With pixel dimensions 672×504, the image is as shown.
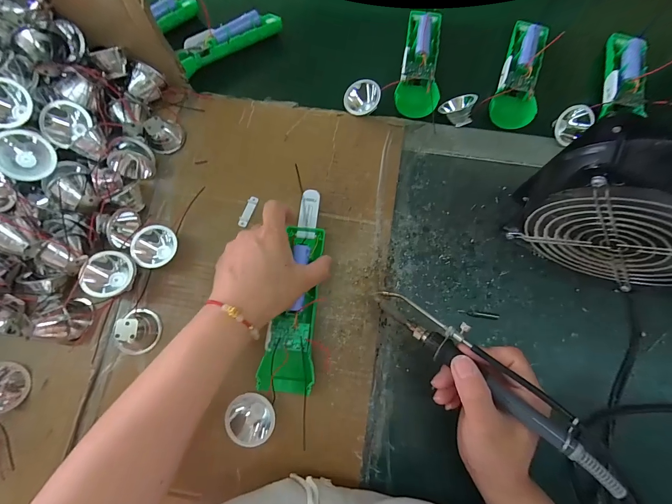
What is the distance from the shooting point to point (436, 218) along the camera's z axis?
1.169 feet

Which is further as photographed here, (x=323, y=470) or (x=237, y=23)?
(x=237, y=23)

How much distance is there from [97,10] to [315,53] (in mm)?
617

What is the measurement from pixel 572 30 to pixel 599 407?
536mm

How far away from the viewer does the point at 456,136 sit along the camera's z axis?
374mm

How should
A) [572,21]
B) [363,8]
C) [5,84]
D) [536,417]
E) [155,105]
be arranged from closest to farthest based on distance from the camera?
[536,417] → [5,84] → [155,105] → [572,21] → [363,8]

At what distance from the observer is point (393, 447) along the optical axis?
303 mm

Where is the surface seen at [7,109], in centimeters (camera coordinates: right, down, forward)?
(-29.3, -12.7, 28.5)

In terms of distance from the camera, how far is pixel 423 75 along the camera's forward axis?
14.62 inches

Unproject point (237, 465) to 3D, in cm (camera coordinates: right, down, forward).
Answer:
(-8.9, 19.3, 28.9)

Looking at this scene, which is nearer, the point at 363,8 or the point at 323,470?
the point at 323,470

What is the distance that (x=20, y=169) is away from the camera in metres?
0.292

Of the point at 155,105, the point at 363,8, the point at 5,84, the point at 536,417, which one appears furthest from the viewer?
the point at 363,8

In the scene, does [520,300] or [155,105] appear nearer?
[520,300]

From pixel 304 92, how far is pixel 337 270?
707 millimetres

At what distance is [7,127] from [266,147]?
225 millimetres

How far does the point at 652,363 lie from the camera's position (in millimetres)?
308

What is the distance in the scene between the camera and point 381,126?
370mm

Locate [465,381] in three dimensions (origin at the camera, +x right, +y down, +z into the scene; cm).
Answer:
(9.7, 9.7, 24.0)

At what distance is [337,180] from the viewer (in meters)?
0.360

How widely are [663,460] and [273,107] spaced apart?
1.987 ft

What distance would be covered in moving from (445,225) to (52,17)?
0.444m

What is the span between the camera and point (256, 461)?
0.292 m
